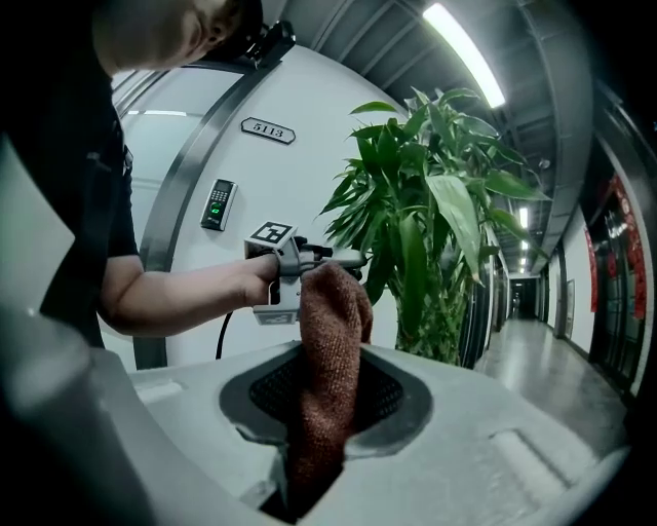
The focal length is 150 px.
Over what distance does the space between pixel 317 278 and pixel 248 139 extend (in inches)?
31.16

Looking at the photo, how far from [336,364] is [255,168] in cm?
71.2

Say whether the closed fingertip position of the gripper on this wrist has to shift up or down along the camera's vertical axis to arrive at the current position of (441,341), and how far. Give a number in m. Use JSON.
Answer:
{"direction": "down", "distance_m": 0.142}

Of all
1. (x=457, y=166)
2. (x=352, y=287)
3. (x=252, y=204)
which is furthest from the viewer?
(x=252, y=204)

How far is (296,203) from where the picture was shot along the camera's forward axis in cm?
60.6

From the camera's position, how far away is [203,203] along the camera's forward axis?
44.9 cm

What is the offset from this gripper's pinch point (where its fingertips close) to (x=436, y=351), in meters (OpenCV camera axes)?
(0.273, 0.170, 0.204)

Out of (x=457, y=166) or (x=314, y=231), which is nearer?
(x=457, y=166)

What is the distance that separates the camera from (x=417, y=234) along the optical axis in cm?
20.1

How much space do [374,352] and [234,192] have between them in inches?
24.96

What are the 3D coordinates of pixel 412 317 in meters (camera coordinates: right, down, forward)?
(0.123, 0.083, 0.210)

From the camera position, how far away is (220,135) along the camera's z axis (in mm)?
461

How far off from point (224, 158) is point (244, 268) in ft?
1.991

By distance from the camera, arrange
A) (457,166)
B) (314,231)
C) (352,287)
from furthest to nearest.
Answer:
(314,231) > (457,166) > (352,287)

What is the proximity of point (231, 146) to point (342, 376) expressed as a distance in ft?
2.684

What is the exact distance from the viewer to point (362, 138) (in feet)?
0.959

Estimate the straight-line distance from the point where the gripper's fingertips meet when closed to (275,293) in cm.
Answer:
11.1

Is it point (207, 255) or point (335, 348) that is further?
point (207, 255)

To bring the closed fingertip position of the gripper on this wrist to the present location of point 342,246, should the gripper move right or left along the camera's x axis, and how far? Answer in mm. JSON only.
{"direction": "right", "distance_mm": 33}

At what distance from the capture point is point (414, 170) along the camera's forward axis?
354 mm

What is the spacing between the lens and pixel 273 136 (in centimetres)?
58.5

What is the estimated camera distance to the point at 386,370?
6.3cm

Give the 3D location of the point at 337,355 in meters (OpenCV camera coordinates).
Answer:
(0.003, 0.045, 0.069)

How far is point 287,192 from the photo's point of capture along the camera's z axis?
0.596 meters

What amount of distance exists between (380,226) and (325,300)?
25.0 centimetres

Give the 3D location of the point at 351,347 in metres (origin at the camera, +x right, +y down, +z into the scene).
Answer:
(0.011, 0.044, 0.073)

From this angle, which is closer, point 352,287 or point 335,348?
point 335,348
